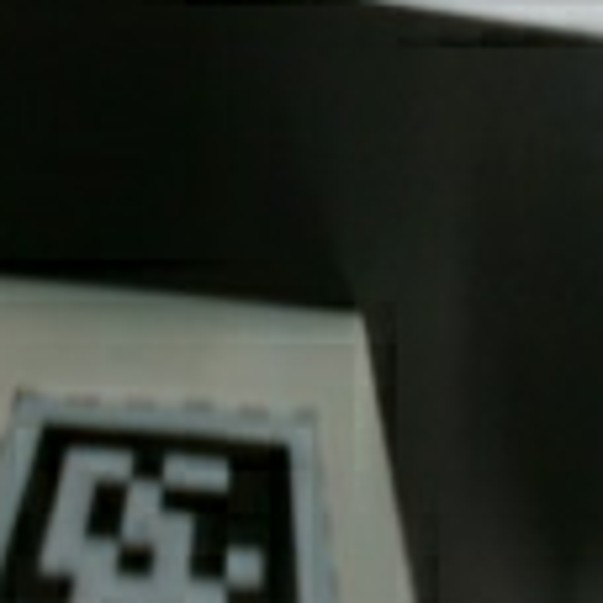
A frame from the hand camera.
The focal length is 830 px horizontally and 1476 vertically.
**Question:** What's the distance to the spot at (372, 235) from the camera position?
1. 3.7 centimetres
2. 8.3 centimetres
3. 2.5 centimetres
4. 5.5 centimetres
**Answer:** 2. 8.3 centimetres

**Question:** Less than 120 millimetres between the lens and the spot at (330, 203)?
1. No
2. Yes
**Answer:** 2. Yes

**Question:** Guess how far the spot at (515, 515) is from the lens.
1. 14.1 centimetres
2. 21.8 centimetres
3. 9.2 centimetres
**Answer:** 3. 9.2 centimetres

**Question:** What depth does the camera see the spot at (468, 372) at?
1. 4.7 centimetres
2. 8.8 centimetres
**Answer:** 2. 8.8 centimetres

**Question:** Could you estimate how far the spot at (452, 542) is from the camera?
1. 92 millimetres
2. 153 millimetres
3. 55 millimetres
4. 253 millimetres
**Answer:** 1. 92 millimetres

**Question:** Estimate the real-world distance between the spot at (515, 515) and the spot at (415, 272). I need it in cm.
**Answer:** 2.0 centimetres

